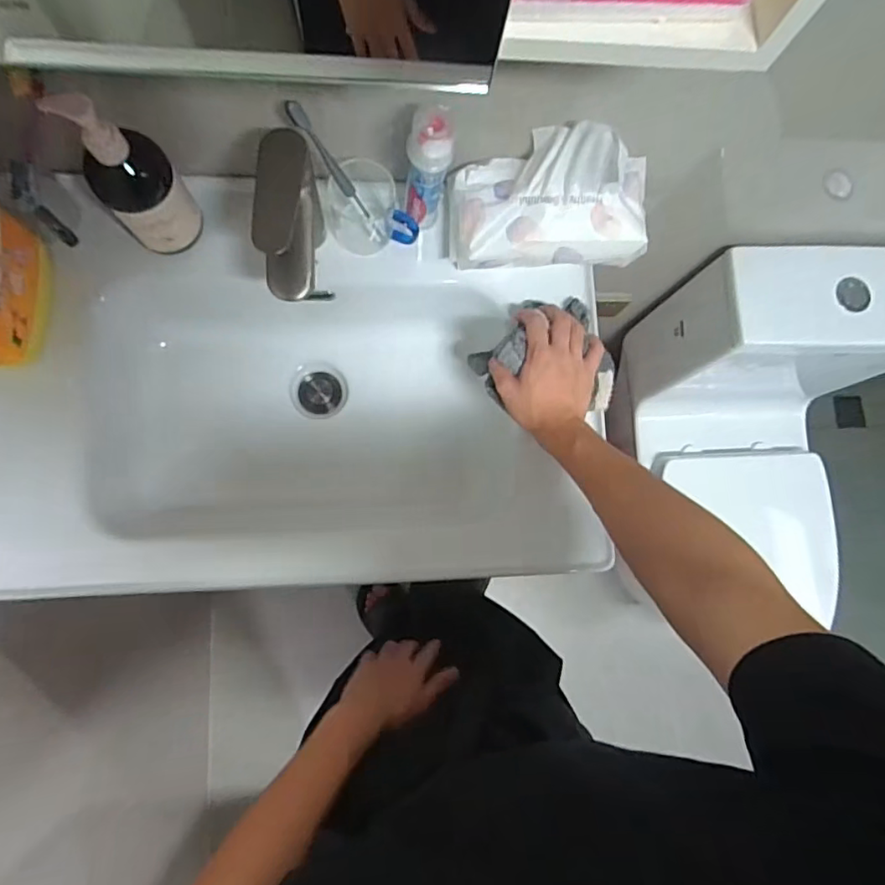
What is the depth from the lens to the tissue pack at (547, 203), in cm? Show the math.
Edges: (448, 194), (645, 194)
Actual size across the view ~ 21.2 cm
Size in the image = 645 - 448 = 197 px
Focal length ~ 550 px
Distance from the camera = focal length * actual size / size in the image = 550 * 21.2 / 197 = 59.2 cm
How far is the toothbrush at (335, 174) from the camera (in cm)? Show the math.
Edges: (286, 100), (382, 243)
Actual size across the view ~ 17.7 cm
Size in the image = sqrt((382 - 286)**2 + (243 - 100)**2) = 172 px
Distance from the camera = focal length * actual size / size in the image = 550 * 17.7 / 172 = 56.6 cm
